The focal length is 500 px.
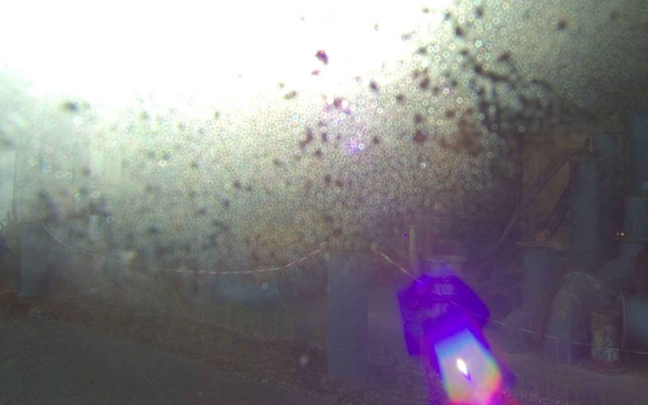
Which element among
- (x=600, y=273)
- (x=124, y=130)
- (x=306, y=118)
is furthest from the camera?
(x=306, y=118)

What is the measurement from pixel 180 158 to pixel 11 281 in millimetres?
4876

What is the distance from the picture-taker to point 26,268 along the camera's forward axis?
749 cm

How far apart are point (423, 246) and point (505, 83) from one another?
6.64 m

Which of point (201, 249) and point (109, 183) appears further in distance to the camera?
point (109, 183)

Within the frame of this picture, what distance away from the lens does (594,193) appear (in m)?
5.76

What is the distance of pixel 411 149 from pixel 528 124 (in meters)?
4.99

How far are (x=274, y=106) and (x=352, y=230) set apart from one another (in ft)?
38.3

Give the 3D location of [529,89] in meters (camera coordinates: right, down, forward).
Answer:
(6.09, -3.23, 14.12)

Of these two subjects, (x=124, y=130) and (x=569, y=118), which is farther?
(x=569, y=118)

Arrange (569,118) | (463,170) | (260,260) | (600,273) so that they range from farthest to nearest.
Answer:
(463,170) > (569,118) > (260,260) > (600,273)

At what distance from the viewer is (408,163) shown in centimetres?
2080

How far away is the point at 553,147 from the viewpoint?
35.4 ft

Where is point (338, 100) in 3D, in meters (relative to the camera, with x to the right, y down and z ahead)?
(0.55, -3.44, 17.44)

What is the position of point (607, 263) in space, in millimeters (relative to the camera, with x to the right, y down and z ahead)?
(3630, 764, 6077)

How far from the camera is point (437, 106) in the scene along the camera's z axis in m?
16.7

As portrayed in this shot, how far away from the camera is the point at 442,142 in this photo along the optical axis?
64.7ft

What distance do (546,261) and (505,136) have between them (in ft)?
47.5

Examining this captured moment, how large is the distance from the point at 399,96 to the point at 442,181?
486 cm

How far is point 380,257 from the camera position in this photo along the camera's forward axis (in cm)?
870

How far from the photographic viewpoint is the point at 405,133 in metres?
20.8

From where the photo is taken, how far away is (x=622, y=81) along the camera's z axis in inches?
493

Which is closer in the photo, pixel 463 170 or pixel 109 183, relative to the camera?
pixel 109 183
